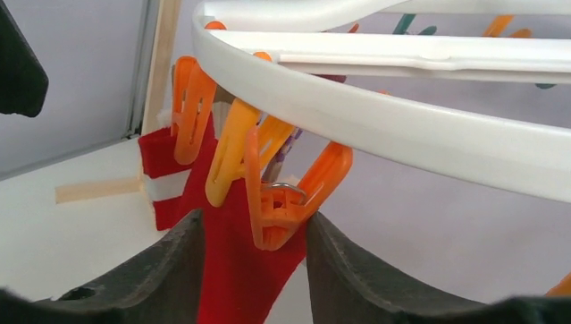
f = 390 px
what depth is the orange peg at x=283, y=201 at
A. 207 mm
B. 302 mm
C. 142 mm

C

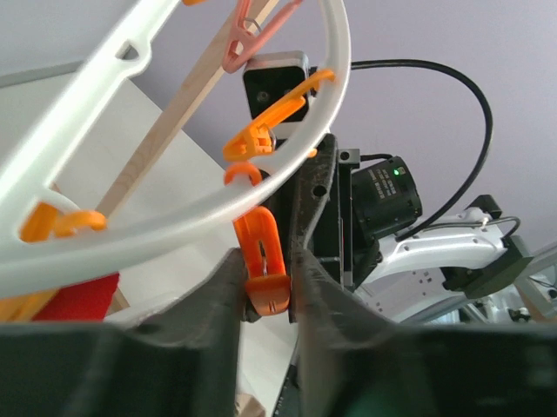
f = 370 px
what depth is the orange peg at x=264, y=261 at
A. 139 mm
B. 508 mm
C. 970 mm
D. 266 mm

A

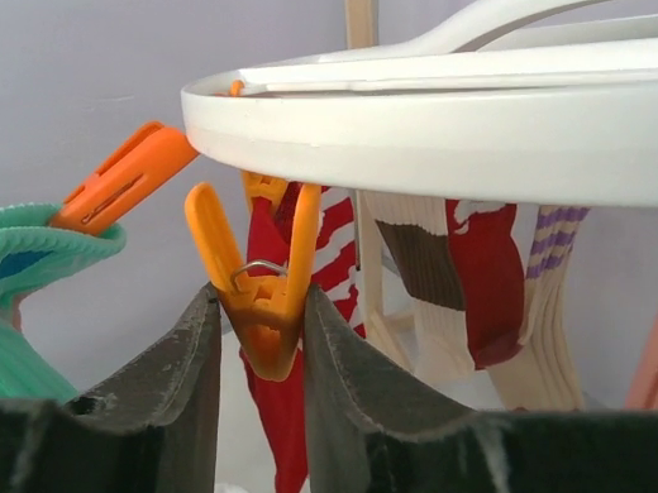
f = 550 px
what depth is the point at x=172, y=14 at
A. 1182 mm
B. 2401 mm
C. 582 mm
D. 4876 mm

C

